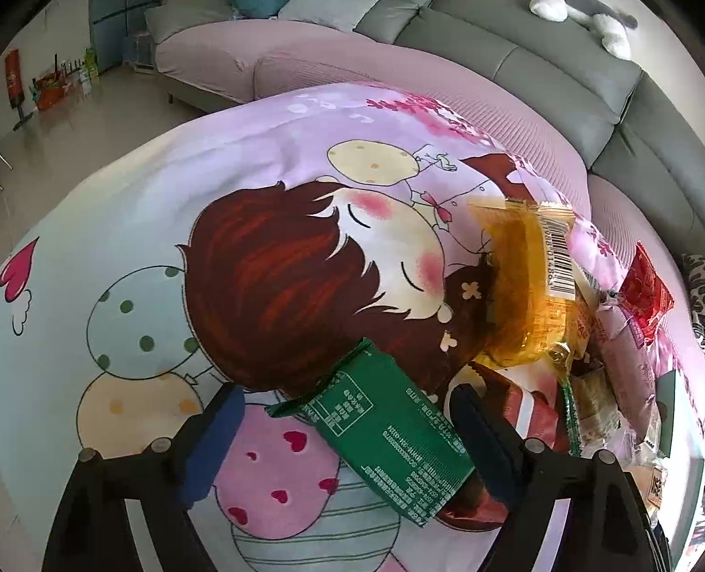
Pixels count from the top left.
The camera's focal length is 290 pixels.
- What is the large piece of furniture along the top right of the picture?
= It is a grey sofa with pink covers on its seats.
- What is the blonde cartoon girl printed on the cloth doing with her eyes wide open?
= Her hair is brown and her eyes are closed.
- Let me know the depth of the flat green foil packet at (384, 441). In cm, please. Number only.
= 9.2
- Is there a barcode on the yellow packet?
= Yes, there is.
